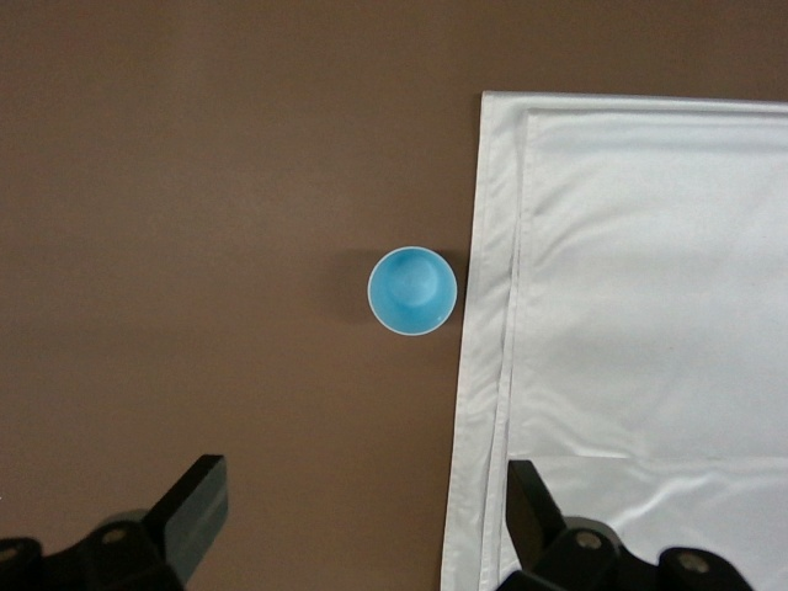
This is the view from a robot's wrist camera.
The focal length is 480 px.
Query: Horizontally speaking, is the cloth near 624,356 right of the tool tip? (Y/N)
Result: Y
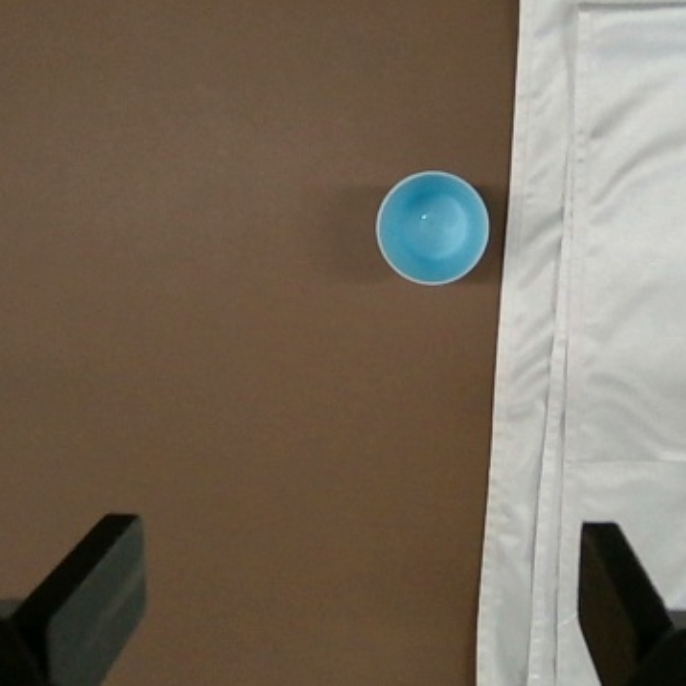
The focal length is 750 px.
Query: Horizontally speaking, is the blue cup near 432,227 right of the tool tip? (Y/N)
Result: Y
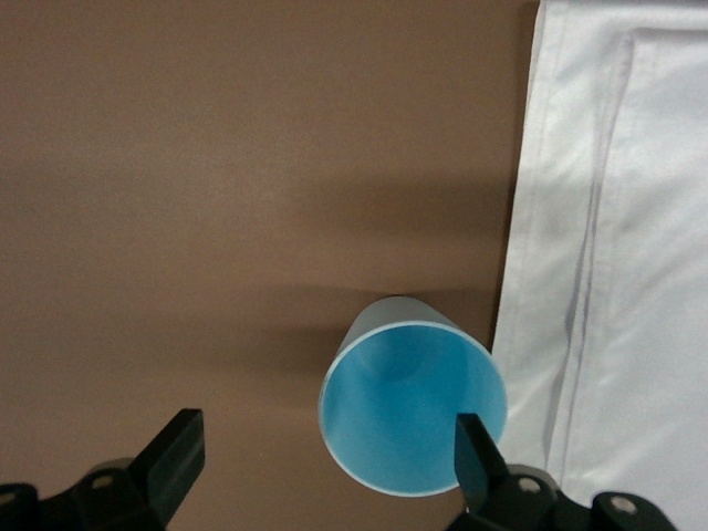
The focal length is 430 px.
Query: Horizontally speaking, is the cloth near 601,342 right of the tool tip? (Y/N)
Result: Y
